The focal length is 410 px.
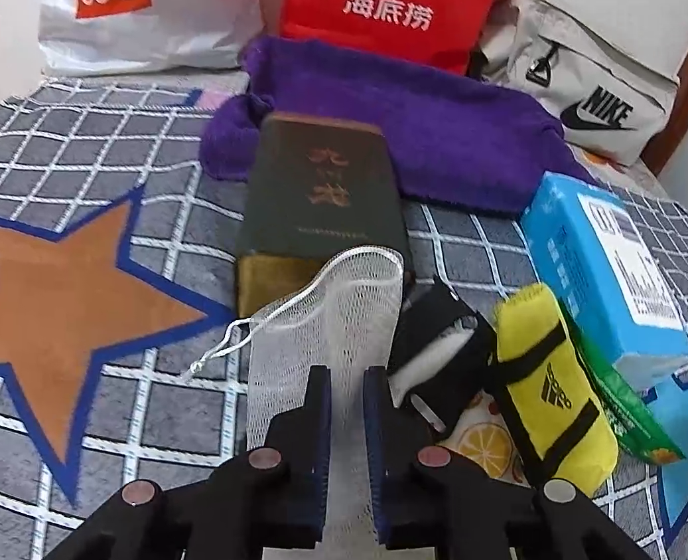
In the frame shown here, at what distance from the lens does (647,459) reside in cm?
17.4

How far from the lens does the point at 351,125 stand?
23.9 cm

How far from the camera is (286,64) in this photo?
0.38m

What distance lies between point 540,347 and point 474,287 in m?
0.09

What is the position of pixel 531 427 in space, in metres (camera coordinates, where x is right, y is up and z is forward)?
(0.082, -0.065, 0.158)

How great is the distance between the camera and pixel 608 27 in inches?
18.34

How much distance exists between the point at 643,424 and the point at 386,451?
0.18 m

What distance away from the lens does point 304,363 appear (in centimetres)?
14.0

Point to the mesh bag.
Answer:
(332, 319)

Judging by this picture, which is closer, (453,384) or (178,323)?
(453,384)

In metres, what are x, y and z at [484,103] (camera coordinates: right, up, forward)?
(0.167, 0.209, 0.433)

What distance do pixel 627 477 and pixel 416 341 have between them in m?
0.17

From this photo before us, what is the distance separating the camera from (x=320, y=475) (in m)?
0.08

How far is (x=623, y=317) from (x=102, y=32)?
482mm

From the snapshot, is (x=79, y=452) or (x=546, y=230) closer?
(x=79, y=452)

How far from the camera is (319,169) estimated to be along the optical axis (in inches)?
7.94

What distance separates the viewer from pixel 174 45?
1.065 ft

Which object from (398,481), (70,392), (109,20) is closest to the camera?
(398,481)
